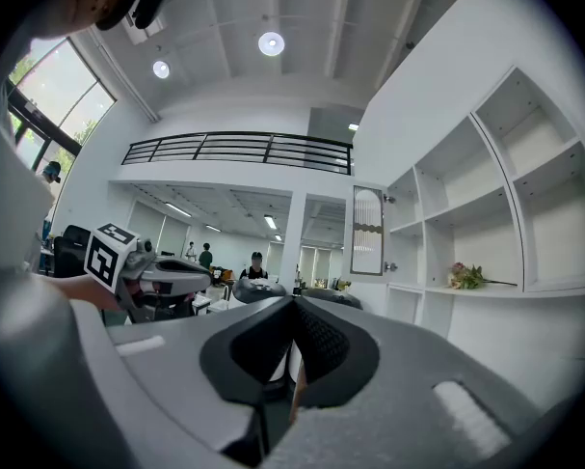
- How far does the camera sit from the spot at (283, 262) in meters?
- Roughly 1.91 m.
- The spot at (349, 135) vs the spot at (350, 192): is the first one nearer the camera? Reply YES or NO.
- NO.
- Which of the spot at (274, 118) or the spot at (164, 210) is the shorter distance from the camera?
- The spot at (274, 118) is nearer the lens.
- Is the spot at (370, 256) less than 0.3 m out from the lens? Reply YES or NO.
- NO.
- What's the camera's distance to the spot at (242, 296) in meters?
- 1.10 m, roughly.
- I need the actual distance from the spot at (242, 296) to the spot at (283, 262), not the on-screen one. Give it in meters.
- Close to 0.87 m.
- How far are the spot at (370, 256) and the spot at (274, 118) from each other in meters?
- roughly 3.21 m
